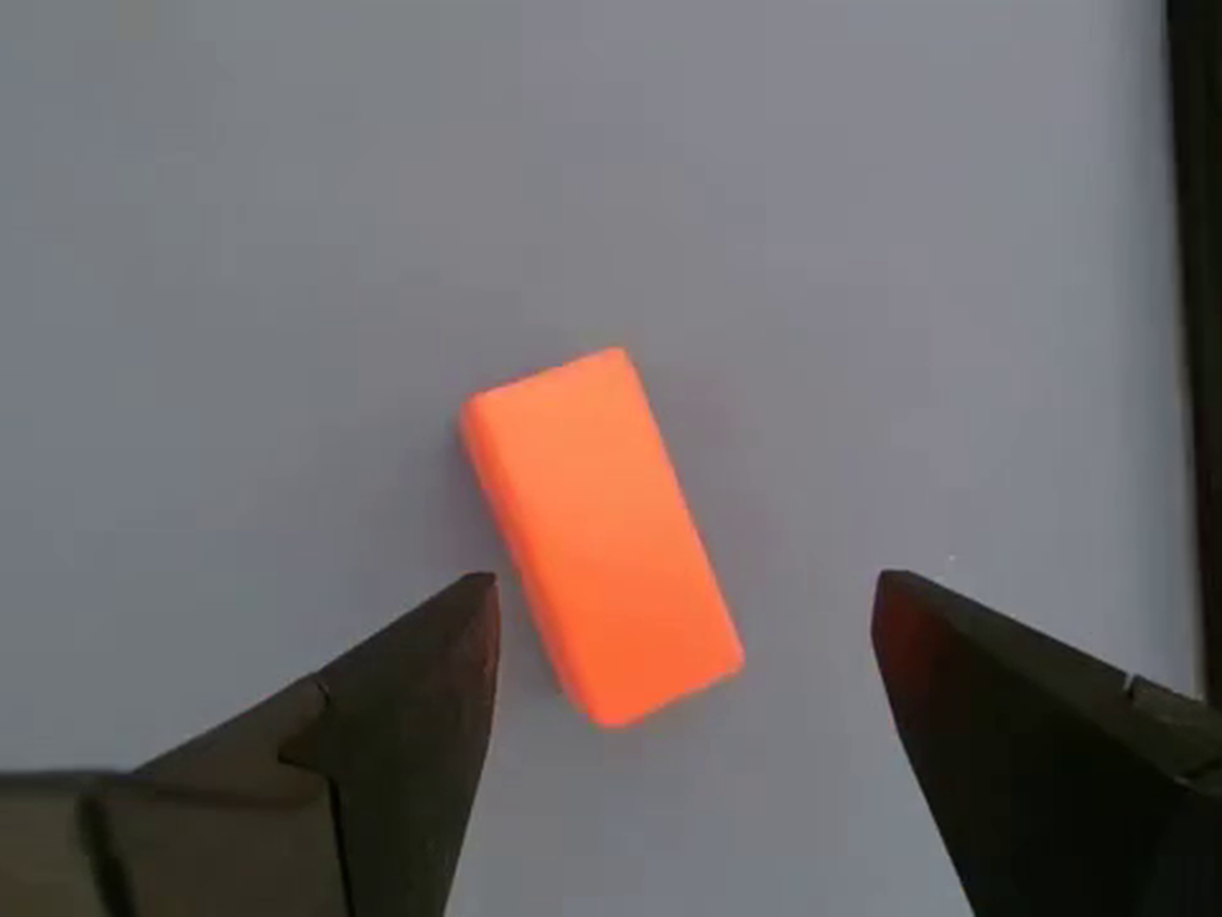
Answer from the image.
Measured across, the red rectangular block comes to 3.2 cm.
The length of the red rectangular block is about 6.2 cm.
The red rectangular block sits 14.3 cm from the camera.
